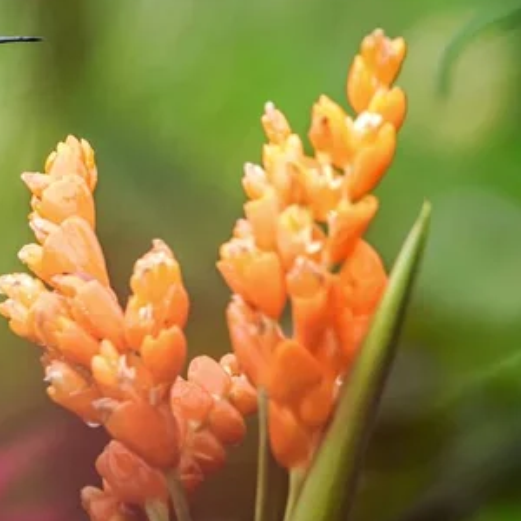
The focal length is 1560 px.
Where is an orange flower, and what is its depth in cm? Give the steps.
Position in the image: (311, 249)
Endpoints: (276, 457), (370, 33)
Size in the image = sqrt((370 - 276)^2 + (457 - 33)^2) = 434 px
Actual size ≈ 9.5 cm
Distance = focal length * actual size / size in the image = 1560 * 9.5 / 434 = 34.1 cm
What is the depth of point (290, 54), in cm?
37.7
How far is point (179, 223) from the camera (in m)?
0.374
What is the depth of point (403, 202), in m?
0.374
